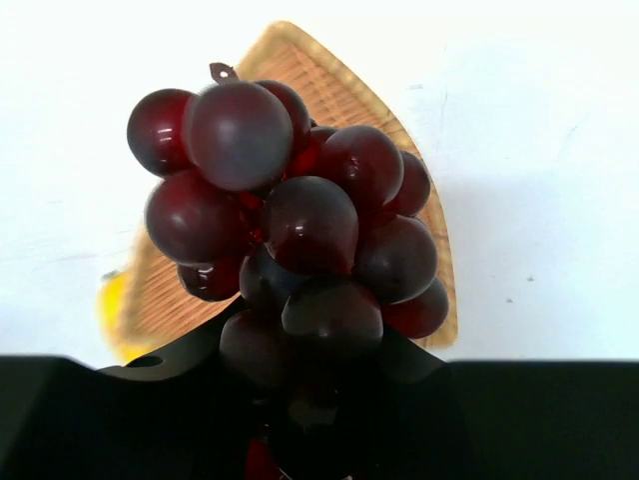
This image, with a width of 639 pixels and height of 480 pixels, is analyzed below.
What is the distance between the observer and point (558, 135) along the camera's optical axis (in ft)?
0.812

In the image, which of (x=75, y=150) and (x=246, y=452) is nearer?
(x=246, y=452)

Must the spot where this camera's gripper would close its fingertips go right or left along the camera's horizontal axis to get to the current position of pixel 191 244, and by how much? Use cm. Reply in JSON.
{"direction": "left", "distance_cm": 2.2}

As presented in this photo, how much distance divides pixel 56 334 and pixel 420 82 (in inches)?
12.97

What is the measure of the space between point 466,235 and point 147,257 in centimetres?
21.0

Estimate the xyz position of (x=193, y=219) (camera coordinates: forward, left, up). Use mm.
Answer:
(84, 27, 6)

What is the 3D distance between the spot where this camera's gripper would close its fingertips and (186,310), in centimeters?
13.2

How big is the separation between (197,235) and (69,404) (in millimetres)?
52

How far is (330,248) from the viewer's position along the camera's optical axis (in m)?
0.083

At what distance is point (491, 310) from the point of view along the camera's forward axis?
0.934ft

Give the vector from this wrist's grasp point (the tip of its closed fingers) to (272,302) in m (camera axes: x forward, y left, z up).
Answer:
(-0.060, 0.005, 0.004)

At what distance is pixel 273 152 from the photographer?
0.256 ft

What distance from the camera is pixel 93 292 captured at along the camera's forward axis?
29.6cm

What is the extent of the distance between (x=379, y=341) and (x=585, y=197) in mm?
243

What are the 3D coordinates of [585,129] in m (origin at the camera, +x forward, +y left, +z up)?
(0.246, -0.169, 0.074)

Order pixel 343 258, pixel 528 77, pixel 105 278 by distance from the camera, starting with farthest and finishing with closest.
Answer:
pixel 105 278 → pixel 528 77 → pixel 343 258

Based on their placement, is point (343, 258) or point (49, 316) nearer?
point (343, 258)

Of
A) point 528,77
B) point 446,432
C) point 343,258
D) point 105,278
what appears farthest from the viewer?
point 105,278

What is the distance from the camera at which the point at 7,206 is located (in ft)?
0.914

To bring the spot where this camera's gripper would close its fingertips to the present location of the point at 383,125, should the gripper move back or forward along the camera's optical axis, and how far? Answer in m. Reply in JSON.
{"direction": "forward", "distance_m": 0.069}

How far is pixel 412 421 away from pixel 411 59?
24.2cm

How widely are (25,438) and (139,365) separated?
0.139 feet

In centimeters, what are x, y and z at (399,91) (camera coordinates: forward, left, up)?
(24.4, -5.0, 9.7)

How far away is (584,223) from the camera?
10.36 inches

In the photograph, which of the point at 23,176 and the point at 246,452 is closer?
the point at 246,452

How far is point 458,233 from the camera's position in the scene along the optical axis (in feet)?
0.884

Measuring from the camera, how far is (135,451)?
1.92 inches
